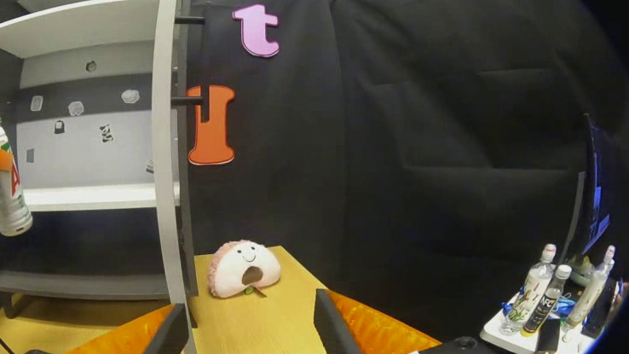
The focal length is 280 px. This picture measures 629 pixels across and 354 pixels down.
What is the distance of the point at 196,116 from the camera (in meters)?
0.822

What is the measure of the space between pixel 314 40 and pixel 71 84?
963 mm

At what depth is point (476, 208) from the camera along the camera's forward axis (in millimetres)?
849

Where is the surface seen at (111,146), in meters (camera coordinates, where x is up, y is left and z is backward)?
(0.100, 0.527, -0.569)

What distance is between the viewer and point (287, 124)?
3.355 ft

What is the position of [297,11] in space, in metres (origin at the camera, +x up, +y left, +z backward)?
(0.850, 0.021, -1.036)

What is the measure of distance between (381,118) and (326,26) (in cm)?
55.4

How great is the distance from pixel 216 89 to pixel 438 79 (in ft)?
2.660

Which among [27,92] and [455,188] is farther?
[455,188]

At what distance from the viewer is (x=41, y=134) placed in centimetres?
45.1

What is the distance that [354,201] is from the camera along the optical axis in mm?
1164

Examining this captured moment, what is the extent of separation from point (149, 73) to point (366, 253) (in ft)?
3.649

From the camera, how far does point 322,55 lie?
3.553ft

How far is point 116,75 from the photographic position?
55.4 centimetres

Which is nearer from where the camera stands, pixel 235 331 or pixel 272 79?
pixel 235 331

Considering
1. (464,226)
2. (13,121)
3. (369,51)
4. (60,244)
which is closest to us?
(13,121)

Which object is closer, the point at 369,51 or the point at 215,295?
the point at 215,295

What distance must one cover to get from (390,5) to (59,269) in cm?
156.7

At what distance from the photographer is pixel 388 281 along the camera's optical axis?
1071 millimetres

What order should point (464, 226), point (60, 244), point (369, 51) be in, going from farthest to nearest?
point (369, 51), point (464, 226), point (60, 244)

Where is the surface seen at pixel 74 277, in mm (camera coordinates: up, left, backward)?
(-270, 532, -404)

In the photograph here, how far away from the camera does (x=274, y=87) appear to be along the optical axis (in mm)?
990

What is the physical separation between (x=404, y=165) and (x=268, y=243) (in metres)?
0.627
